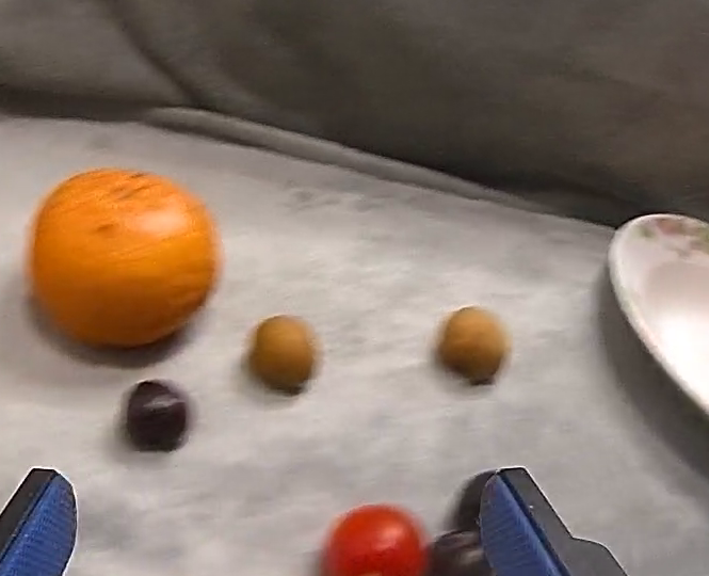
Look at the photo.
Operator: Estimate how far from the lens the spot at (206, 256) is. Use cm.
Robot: approximately 23.0 cm
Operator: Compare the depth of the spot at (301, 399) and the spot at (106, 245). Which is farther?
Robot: the spot at (301, 399)
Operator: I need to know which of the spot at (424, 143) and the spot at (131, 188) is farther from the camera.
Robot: the spot at (424, 143)
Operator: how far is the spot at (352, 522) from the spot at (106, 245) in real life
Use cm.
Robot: approximately 11.8 cm
